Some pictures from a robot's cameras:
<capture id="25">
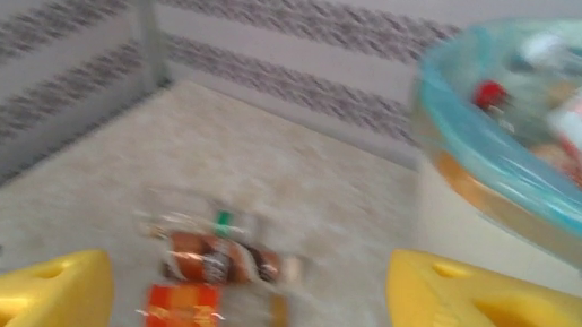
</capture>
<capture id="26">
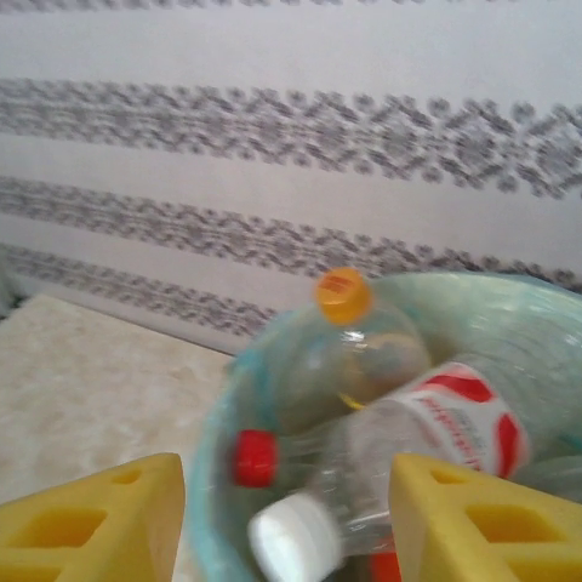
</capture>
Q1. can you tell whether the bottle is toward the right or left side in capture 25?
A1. left

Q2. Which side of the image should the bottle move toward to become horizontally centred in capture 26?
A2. left

